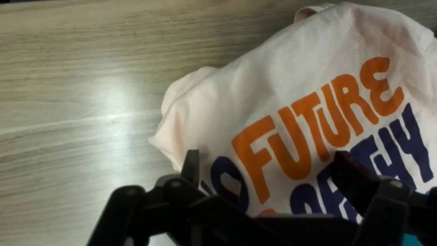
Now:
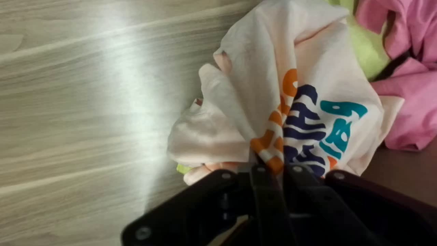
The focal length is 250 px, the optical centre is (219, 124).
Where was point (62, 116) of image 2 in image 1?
out of view
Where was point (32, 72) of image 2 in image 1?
out of view
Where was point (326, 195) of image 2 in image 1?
on the gripper
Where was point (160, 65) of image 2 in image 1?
[128, 175]
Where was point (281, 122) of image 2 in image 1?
moved
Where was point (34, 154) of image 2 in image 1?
out of view
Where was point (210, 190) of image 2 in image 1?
on the gripper
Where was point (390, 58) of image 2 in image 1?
out of view
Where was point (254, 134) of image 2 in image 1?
moved
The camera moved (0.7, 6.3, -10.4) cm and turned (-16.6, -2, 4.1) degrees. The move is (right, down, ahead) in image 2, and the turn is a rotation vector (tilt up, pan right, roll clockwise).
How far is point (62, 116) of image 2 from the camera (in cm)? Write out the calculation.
Same point in image 1: out of view, so can't triangulate
Depth ~ 33.7 cm
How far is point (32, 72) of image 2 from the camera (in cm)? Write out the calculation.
Same point in image 1: out of view, so can't triangulate
Depth ~ 32.1 cm
